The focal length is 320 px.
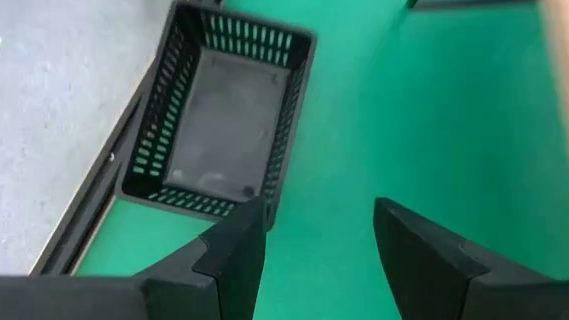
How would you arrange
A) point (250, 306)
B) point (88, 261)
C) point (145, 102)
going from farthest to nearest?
point (88, 261) → point (145, 102) → point (250, 306)

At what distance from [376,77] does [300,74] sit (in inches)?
3.39

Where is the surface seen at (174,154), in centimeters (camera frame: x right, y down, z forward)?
(-9.4, -0.5, 27.9)

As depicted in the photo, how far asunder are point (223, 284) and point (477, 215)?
11.71 inches

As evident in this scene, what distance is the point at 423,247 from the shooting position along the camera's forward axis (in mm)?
73

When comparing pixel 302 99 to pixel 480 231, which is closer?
pixel 302 99

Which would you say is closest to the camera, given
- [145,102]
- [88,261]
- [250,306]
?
[250,306]

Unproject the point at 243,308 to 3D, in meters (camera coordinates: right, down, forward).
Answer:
(-0.010, 0.035, 0.075)

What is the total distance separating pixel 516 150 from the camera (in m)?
0.299

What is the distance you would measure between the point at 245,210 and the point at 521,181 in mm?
308

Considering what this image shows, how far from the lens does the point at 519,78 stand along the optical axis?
0.309 meters

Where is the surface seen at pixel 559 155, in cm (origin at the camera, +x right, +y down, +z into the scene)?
(26.4, -0.4, 30.1)

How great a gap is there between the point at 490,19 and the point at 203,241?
0.365 meters

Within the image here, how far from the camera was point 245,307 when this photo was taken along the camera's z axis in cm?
7.8

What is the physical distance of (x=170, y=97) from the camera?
26.6 cm

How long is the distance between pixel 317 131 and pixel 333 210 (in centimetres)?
7.2

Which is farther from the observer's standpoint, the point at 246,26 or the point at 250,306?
the point at 246,26

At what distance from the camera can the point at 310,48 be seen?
0.241 metres

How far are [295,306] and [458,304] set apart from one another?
0.231 meters

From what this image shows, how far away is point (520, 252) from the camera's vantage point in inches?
11.32

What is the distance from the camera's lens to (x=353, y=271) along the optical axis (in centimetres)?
27.7

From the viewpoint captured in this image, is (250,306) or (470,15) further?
(470,15)

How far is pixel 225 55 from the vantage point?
0.290m
